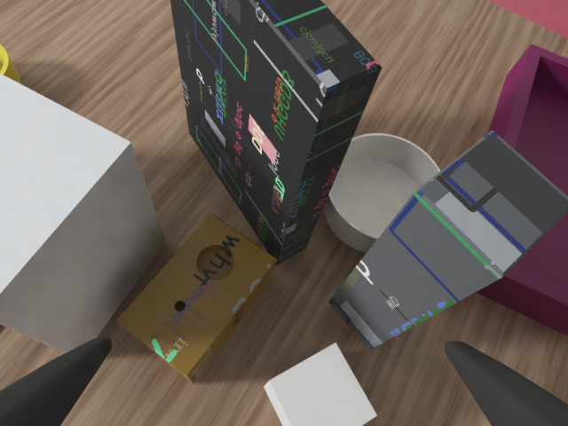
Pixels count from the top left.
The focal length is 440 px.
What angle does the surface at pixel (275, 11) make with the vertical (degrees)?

90

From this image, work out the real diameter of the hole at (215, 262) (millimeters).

17

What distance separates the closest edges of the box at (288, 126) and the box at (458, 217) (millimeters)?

30

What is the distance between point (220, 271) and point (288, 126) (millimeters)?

88

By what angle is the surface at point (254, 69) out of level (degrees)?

90

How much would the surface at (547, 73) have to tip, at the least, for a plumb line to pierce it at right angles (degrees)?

90

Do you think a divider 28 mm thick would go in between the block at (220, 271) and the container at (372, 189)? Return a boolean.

True

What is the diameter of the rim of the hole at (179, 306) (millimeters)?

5

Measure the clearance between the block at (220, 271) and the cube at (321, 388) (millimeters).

28

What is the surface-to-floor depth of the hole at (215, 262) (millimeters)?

6

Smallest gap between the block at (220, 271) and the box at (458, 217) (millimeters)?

32

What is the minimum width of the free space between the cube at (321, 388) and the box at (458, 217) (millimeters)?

20

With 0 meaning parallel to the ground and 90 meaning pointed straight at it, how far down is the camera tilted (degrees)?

64

